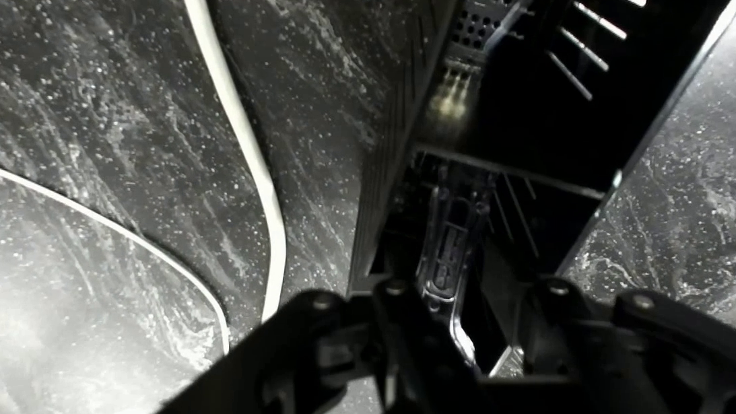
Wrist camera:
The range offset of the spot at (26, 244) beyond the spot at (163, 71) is 7cm.
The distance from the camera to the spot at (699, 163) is 27cm.
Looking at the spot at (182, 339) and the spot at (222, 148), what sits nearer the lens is the spot at (222, 148).
